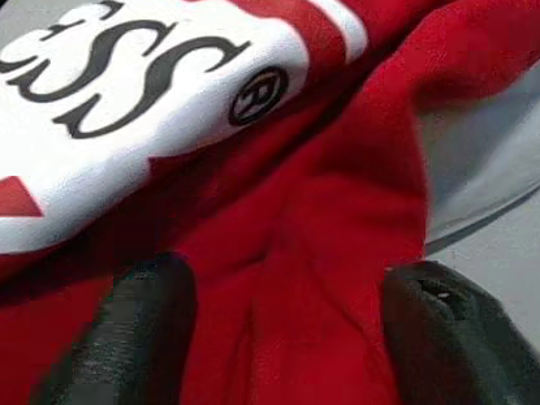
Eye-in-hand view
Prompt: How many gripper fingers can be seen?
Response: Two gripper fingers can be seen.

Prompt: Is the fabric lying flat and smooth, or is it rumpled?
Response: The fabric is rumpled, with folds and creases in it.

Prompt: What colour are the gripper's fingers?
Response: The gripper's fingers are black.

Prompt: what's the real distance the spot at pixel (400, 255) to the spot at pixel (256, 390)
A rough figure will do.
Response: 2 inches

